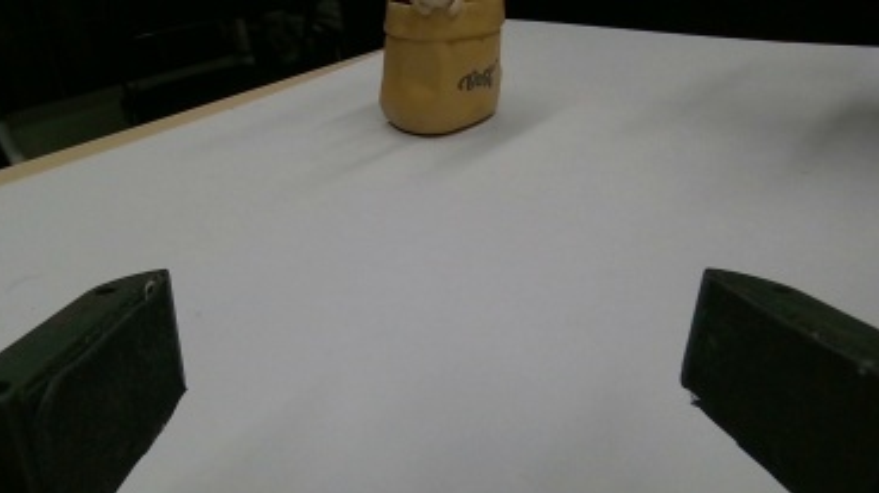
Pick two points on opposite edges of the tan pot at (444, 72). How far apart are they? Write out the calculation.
True size ~ 7.7 cm
Opposite edges: (384, 67), (501, 67)
Size in the image = 501 - 384 = 117 px
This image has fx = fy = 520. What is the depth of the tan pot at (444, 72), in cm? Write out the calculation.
Depth = focal length * true size / size in the image = 520 * 7.7 / 117 = 34.2 cm
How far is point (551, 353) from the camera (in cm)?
18.3
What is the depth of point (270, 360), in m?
0.19
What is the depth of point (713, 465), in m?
0.14
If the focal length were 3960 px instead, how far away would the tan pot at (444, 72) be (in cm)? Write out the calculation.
Depth = focal length * true size / size in the image = 3960 * 7.7 / 117 = 260.6 cm
